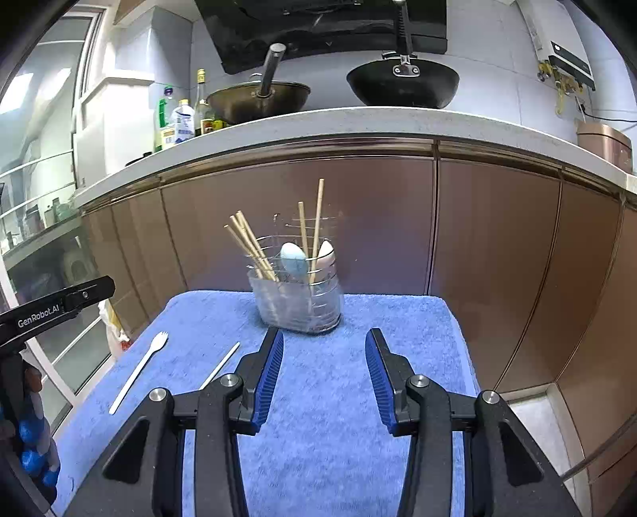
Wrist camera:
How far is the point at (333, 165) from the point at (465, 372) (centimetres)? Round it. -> about 37 centimetres
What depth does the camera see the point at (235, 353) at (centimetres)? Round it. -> about 35 centimetres
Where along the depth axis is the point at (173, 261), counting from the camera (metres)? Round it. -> about 0.53 metres
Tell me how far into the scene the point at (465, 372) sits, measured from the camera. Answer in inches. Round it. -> about 11 inches
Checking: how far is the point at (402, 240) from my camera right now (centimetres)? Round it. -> about 41 centimetres
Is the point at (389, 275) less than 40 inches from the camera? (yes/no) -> yes
